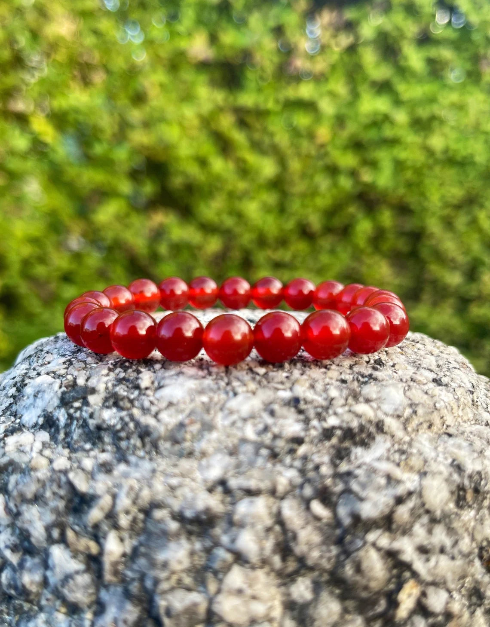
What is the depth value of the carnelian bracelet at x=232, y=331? 12.6 cm.
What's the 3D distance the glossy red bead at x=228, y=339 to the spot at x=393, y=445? 3.2 cm.
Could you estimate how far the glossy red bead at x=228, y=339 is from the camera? 12.6 cm.
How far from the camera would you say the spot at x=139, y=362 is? 13.3 cm.
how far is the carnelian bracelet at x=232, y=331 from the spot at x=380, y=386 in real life 2.7 cm.
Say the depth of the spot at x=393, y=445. 11.9 cm.
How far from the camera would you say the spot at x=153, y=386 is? 12.5 cm.
